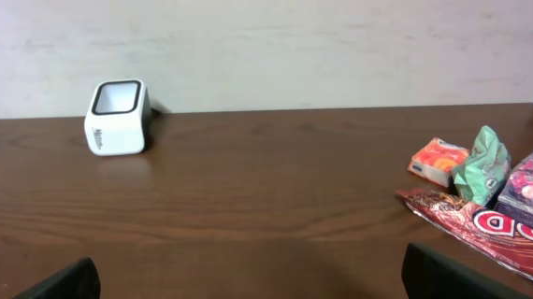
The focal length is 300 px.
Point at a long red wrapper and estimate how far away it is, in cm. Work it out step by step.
Position in the image: (500, 237)
Opposite edges: (467, 243), (486, 208)
Apparent size = sqrt((486 - 467)^2 + (243 - 208)^2) = 40 px
Actual size: about 4.0 cm
Depth = focal length * actual size / apparent size = 300 * 4.0 / 40 = 30.0 cm
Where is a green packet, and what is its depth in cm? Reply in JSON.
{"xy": [480, 174], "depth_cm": 33.0}
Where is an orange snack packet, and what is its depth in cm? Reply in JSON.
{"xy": [440, 155], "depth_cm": 39.1}
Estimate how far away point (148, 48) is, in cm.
54.4
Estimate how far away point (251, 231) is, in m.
0.337
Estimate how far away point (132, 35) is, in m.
0.533
